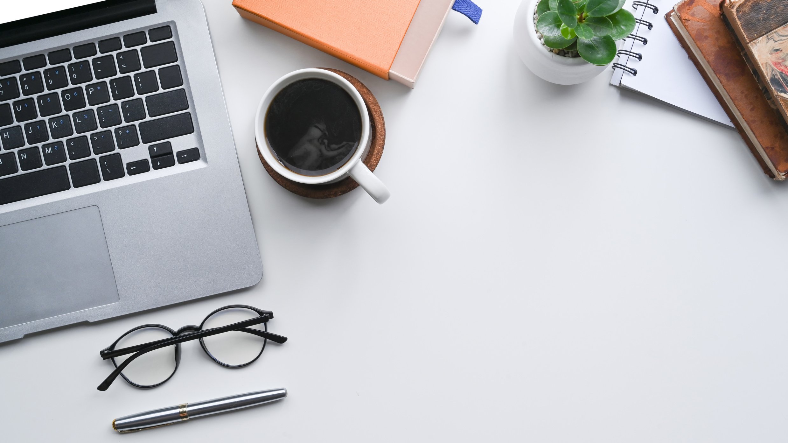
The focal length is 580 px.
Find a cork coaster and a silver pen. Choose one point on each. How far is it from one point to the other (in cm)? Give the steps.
Cork coaster: pixel (367, 161), depth ≈ 44.2 cm
Silver pen: pixel (195, 410), depth ≈ 45.5 cm
Offset in the image plane ≈ 23.7 cm
Depth offset = 45.5 - 44.2 = 1.3 cm
Total distance = √(offset in the image plane² + depth offset²) = √(23.7² + 1.3²) = 23.7 cm
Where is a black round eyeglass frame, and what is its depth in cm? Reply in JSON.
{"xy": [187, 337], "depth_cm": 44.2}
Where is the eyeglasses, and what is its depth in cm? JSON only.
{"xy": [213, 336], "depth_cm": 46.9}
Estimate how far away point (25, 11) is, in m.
0.44
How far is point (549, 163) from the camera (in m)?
0.47
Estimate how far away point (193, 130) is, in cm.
43.5
